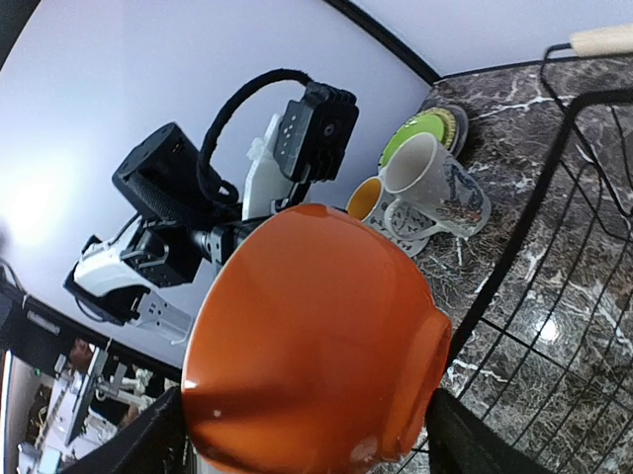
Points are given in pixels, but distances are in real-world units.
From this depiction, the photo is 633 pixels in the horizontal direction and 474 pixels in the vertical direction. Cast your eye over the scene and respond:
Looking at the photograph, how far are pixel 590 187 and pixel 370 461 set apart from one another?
390mm

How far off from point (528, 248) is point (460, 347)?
21.4 cm

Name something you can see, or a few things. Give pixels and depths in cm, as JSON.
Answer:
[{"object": "lime-green plate", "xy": [431, 123], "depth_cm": 56.8}]

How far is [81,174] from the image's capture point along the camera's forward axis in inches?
24.68

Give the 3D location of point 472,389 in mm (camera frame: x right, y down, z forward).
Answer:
(183, 169, 320)

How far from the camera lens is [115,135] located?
2.063ft

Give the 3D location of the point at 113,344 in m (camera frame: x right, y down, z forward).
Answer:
(-0.494, 0.271, 0.738)

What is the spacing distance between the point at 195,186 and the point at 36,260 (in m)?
0.714

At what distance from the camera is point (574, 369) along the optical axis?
231mm

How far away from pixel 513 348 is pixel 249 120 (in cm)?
64.3

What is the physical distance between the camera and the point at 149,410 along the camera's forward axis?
80mm

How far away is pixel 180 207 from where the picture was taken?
230 millimetres

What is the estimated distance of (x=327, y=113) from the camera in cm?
16.4

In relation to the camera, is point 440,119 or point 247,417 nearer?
point 247,417

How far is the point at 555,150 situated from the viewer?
0.199 meters

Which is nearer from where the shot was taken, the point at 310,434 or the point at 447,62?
the point at 310,434

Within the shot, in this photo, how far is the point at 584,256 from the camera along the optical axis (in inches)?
10.73

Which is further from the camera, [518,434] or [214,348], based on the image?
[518,434]
